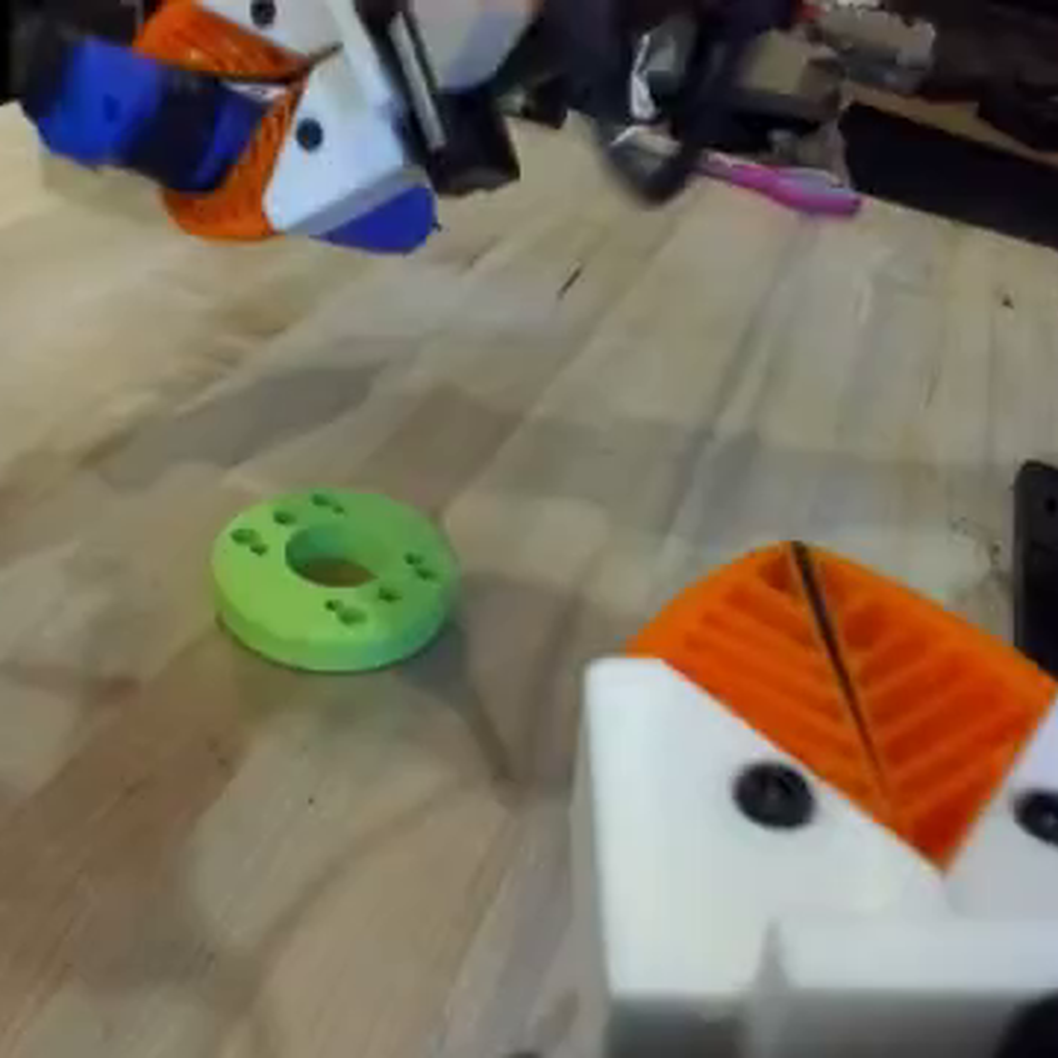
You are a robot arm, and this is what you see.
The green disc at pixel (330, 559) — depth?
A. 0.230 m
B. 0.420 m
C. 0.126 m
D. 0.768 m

B

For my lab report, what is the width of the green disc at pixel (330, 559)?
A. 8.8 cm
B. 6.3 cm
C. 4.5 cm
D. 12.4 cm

A

